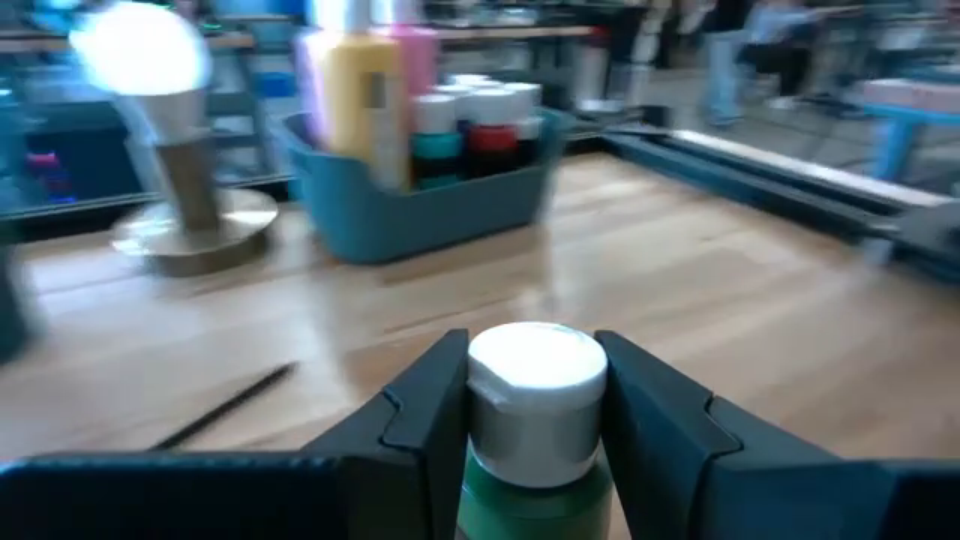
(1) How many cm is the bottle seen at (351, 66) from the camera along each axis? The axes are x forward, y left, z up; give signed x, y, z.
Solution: 27.6, 7.5, 11.8
